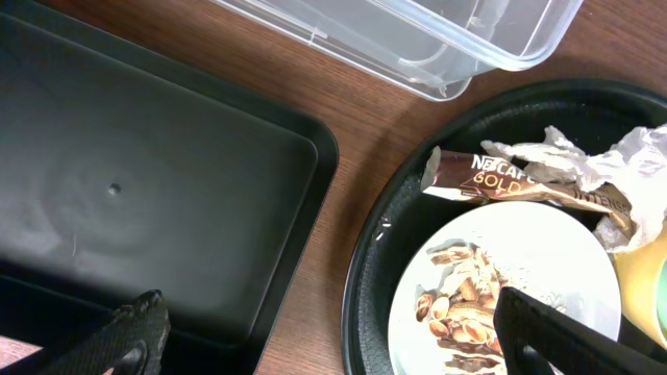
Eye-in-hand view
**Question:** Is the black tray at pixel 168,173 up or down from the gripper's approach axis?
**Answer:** down

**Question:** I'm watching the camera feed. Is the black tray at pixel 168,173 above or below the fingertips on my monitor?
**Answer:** above

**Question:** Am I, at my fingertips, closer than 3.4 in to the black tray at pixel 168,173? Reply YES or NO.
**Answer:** NO

